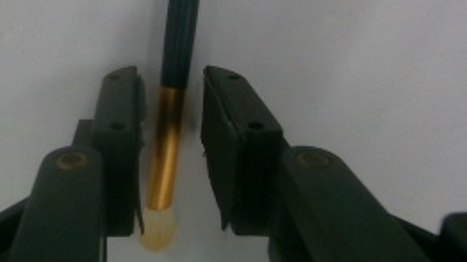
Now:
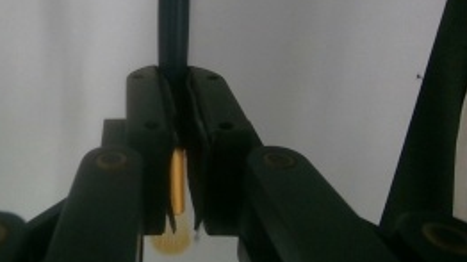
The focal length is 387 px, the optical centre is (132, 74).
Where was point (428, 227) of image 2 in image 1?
on the gripper
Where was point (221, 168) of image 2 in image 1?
on the gripper
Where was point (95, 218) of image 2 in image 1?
on the gripper
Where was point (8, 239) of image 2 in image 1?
on the gripper
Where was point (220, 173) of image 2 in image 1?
on the gripper
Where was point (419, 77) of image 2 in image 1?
out of view
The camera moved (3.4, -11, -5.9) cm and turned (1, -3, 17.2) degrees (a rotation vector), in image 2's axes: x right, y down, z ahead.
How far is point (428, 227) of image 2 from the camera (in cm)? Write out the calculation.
Same point in image 1: it moves with the camera, so can't triangulate
Estimated depth ≈ 5.7 cm
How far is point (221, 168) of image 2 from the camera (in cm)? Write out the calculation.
Same point in image 1: it moves with the camera, so can't triangulate
Estimated depth ≈ 7.2 cm
